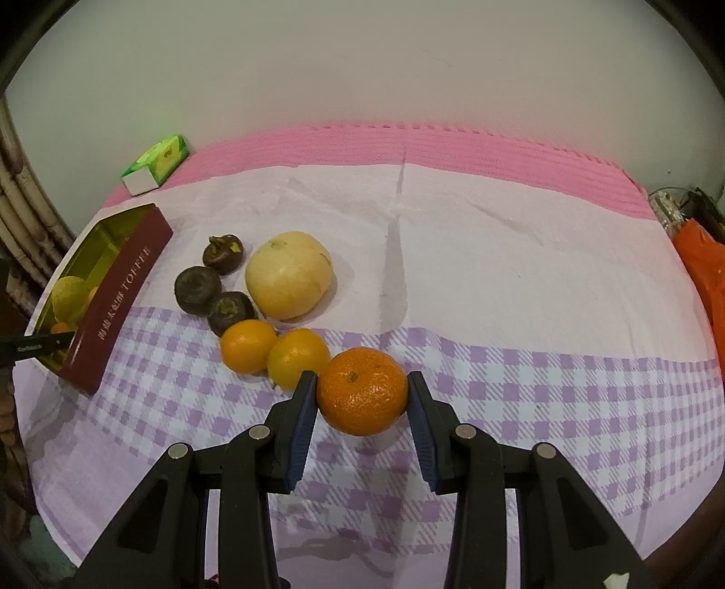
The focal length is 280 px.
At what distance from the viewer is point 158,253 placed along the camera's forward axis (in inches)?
10.40

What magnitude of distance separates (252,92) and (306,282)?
428 millimetres

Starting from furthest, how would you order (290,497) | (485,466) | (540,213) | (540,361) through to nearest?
(540,213) → (540,361) → (290,497) → (485,466)

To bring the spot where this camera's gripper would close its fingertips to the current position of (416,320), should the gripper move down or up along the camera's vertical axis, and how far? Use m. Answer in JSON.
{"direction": "up", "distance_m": 0.028}

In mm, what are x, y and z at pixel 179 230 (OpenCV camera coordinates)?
(-227, -96, 287)

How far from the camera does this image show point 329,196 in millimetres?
285

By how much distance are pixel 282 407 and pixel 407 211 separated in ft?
0.734

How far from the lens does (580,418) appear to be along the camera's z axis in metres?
0.138

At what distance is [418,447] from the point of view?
87 millimetres

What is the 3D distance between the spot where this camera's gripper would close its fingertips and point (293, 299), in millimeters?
78

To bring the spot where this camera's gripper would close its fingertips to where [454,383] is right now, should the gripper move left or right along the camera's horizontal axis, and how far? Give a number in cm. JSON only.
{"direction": "right", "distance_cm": 5.7}

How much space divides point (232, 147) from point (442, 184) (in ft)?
1.291

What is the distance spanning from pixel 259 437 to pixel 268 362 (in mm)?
89

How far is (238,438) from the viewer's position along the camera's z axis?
7.2cm

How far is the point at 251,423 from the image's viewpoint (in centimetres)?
16.0

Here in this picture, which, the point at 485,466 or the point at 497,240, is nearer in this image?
the point at 485,466

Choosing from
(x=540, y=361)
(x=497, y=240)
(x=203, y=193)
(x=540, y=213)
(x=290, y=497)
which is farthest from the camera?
(x=203, y=193)

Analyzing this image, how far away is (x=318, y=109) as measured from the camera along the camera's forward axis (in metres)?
0.381

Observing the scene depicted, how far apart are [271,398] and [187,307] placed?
0.105 metres

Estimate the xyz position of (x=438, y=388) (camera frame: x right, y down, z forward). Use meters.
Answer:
(0.046, 0.048, 0.156)

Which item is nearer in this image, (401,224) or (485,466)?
(485,466)

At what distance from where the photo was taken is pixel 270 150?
379mm

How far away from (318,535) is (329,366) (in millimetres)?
107

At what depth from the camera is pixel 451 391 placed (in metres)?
0.158

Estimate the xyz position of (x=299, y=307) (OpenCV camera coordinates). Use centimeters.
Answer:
(-4.1, 0.0, 18.4)

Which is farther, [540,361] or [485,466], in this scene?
[540,361]

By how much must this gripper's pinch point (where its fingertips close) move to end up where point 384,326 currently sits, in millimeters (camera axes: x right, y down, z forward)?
(15, -23, 61)
